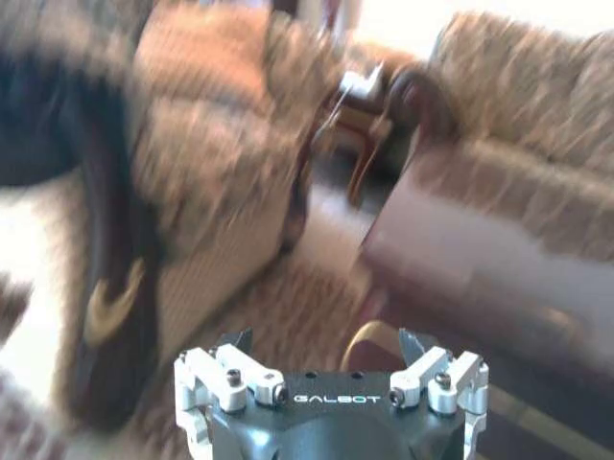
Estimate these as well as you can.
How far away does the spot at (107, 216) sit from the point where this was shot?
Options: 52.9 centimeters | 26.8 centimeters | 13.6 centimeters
52.9 centimeters
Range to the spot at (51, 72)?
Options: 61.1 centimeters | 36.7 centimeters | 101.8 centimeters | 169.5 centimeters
36.7 centimeters
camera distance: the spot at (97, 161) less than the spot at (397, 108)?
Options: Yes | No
Yes
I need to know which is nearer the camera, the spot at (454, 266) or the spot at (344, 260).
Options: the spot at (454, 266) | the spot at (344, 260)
the spot at (454, 266)
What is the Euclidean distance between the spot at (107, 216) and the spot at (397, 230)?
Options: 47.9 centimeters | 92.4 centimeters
47.9 centimeters
